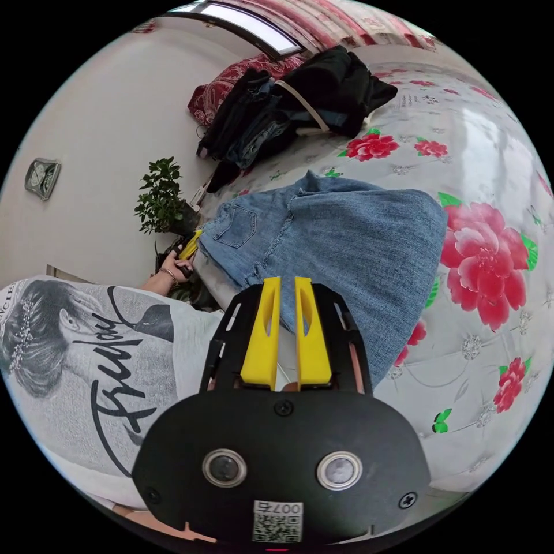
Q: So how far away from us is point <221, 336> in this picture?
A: 7.6 cm
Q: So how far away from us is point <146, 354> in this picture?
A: 12.6 cm
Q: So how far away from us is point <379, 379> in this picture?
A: 14.9 cm
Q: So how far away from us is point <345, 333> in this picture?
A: 7.5 cm
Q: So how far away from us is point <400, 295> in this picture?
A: 15.5 cm
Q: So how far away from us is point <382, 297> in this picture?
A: 17.0 cm
